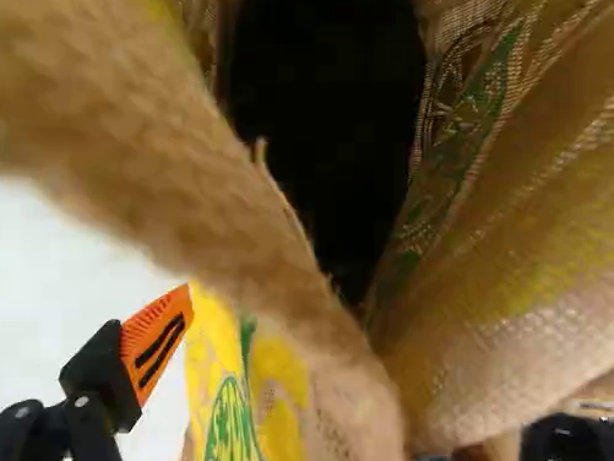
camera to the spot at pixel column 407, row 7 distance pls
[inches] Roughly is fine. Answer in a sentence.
Relative to the camera, the spot at pixel column 407, row 7 sits at a depth of 10 inches.
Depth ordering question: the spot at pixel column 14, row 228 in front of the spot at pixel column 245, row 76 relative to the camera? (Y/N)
N.
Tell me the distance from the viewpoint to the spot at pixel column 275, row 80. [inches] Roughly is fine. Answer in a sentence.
From where the picture was taken, the spot at pixel column 275, row 80 is about 10 inches away.
